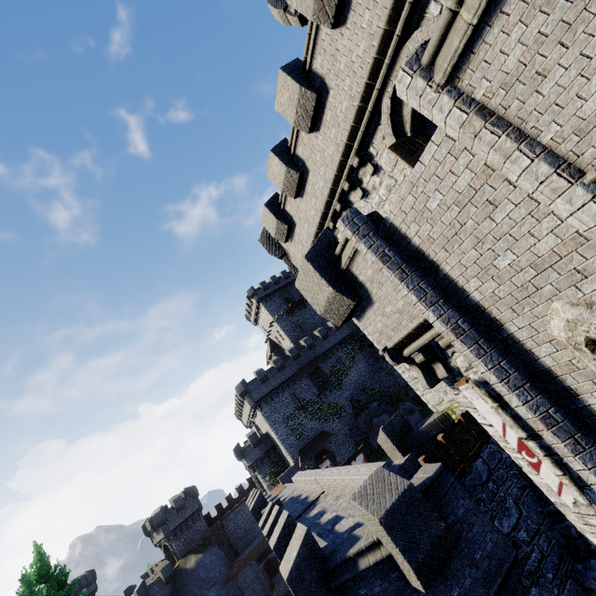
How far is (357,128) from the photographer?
9477mm

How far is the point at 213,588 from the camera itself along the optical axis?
36875 millimetres

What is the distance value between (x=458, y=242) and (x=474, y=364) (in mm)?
2272

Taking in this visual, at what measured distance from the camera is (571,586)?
28.4 ft

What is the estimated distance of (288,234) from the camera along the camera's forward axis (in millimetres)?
15297

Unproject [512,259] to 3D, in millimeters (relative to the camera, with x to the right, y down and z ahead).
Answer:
(3376, -608, 4688)

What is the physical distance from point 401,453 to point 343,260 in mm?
10518

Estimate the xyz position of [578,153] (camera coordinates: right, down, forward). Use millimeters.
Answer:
(3062, -1579, 3250)

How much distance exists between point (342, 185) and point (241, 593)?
162ft

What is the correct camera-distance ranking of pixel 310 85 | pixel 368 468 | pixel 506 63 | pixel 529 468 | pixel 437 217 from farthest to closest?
1. pixel 368 468
2. pixel 310 85
3. pixel 529 468
4. pixel 437 217
5. pixel 506 63

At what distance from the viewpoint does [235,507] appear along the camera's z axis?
155 feet

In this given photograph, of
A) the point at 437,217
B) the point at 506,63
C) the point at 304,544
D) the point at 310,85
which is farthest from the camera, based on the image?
the point at 310,85

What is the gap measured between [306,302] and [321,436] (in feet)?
83.1

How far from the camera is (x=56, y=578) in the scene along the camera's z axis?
27656 millimetres

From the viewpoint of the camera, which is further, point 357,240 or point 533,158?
point 357,240

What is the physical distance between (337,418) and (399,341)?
129ft

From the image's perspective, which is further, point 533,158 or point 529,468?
point 529,468

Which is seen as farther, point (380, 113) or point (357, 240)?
point (380, 113)

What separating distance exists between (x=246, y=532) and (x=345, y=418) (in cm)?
2417

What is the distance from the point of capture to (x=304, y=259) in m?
7.69

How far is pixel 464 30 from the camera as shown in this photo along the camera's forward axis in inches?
135

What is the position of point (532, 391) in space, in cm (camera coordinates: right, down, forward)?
(398, 159, 506)

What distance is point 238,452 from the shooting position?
43781 millimetres
